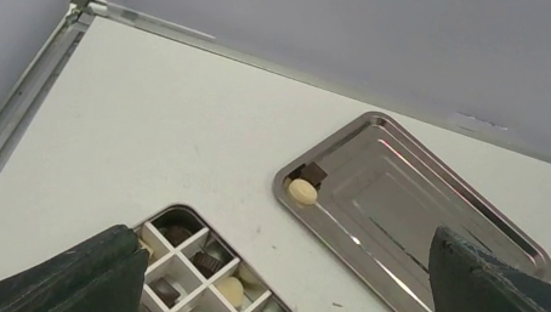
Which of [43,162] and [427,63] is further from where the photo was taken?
[427,63]

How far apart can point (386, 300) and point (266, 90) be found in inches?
13.69

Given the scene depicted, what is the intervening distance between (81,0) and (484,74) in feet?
2.051

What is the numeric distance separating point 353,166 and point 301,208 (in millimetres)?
117

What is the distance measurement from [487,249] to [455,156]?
0.542 feet

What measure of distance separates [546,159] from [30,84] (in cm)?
81.1

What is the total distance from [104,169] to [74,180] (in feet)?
0.118

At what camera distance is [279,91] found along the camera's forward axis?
78.4 centimetres

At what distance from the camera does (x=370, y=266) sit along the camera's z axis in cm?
62.9

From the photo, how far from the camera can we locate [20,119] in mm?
652

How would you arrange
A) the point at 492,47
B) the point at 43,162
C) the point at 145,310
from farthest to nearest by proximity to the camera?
1. the point at 492,47
2. the point at 43,162
3. the point at 145,310

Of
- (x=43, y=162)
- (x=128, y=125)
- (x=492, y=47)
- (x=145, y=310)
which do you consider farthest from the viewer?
(x=492, y=47)

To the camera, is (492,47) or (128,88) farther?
(492,47)

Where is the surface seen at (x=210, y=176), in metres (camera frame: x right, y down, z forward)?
(-0.079, 0.026, 0.651)

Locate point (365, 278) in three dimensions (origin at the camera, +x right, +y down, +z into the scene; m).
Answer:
(0.108, 0.146, 0.615)

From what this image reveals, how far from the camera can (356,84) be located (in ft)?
2.773

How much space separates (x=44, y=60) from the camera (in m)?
0.737

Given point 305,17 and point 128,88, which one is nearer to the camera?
point 128,88

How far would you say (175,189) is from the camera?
0.625m

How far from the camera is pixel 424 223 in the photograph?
698 mm

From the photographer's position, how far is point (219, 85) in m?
0.756

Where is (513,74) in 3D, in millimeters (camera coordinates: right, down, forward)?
(367, -125, 793)

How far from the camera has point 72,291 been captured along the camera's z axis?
103mm
